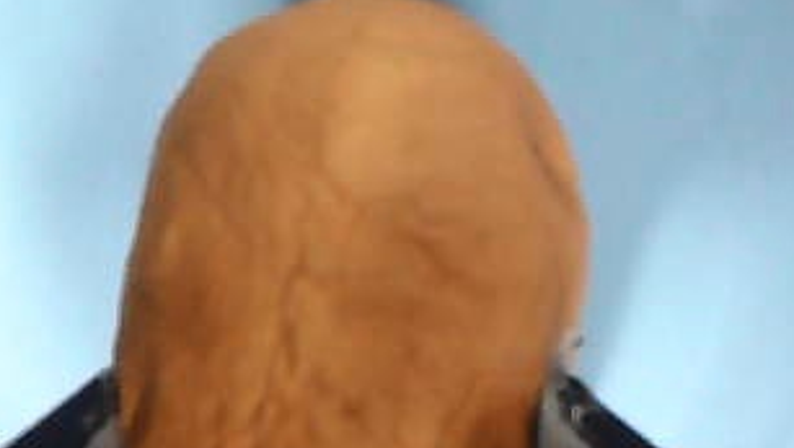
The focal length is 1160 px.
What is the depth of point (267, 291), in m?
0.111
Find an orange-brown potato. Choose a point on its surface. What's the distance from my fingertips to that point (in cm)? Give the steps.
Where the fingertips would meet: at (330, 403), depth ≈ 13.4 cm
Orange-brown potato: at (358, 265), depth ≈ 11.1 cm
Ahead = object depth - fingertip depth = 11.1 - 13.4 = -2.3 cm
Right of the fingertips ≈ 0.3 cm
Down from the fingertips ≈ -1.8 cm
Total distance = √(ahead² + right² + down²) = √((-2.3)² + 0.3² + (-1.8)²) = 2.9 cm
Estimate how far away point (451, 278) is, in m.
0.113
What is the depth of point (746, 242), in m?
0.160
